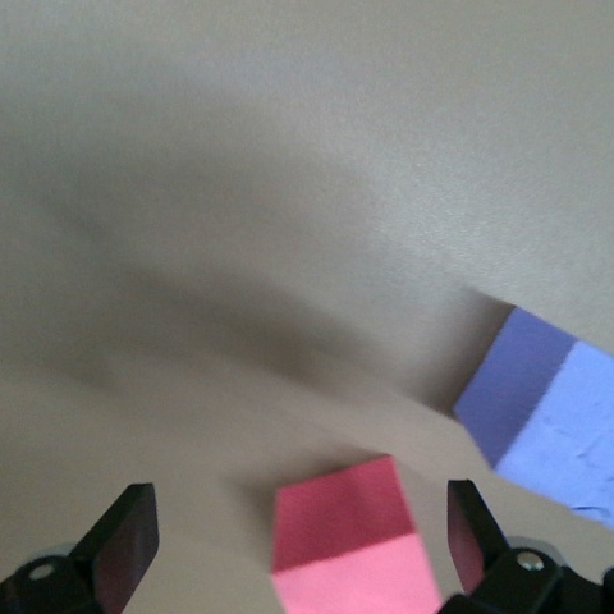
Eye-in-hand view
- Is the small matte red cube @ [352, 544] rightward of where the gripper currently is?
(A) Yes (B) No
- (A) Yes
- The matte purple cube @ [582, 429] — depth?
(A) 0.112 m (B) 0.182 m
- (B) 0.182 m
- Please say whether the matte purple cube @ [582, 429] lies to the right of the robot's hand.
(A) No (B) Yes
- (B) Yes
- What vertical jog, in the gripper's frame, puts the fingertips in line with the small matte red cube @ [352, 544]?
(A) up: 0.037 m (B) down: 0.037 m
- (B) down: 0.037 m
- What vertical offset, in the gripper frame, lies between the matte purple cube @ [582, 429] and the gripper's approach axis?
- up: 0.013 m
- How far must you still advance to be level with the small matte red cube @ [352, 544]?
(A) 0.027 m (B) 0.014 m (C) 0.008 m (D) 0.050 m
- (A) 0.027 m
